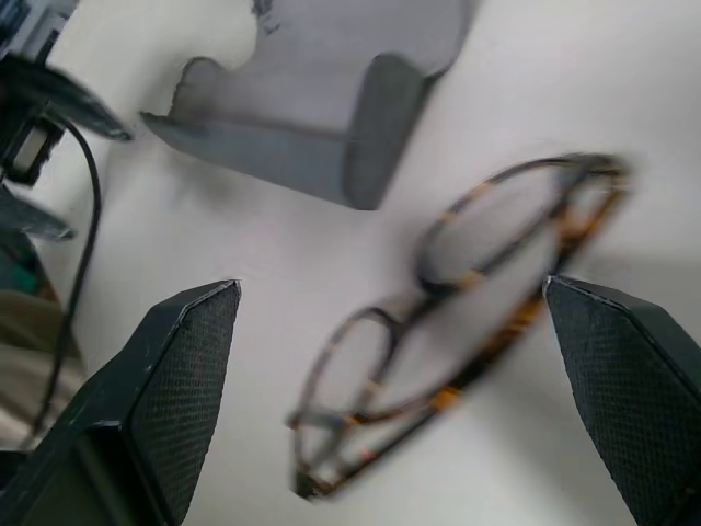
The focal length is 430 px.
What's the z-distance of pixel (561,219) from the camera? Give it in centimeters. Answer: 12.5 cm
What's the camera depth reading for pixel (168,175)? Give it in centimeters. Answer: 26.9 cm
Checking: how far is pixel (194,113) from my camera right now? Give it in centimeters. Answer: 26.4 cm
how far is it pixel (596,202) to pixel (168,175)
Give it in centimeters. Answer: 23.7 cm
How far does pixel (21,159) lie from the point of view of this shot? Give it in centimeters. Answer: 19.6 cm
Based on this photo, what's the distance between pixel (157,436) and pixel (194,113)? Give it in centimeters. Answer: 24.3 cm
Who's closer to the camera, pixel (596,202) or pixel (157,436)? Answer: pixel (157,436)
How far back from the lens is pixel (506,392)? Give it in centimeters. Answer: 11.6 cm
